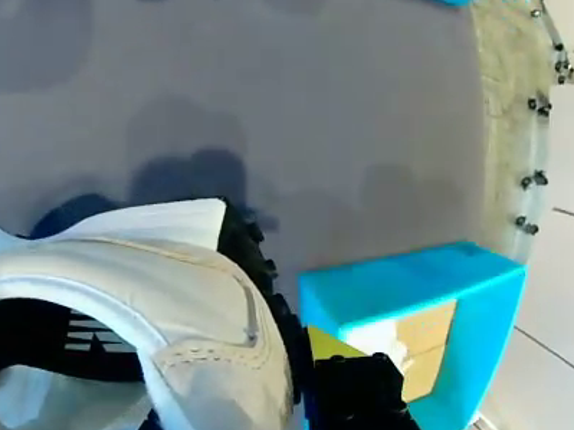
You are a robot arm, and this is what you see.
What distance is the spot at pixel [340, 9] from the camera at? 32.5 cm.
What depth does the camera see the spot at pixel [413, 383] at? 50.7 cm.
How distant is the spot at pixel [340, 9] from the spot at pixel [430, 271]? 36.0 cm.
Distance of the spot at pixel [413, 383] relative to the spot at pixel [81, 12]? 82.7 cm.
What's the distance to the spot at pixel [81, 12] from the camera position? 24.9 cm.
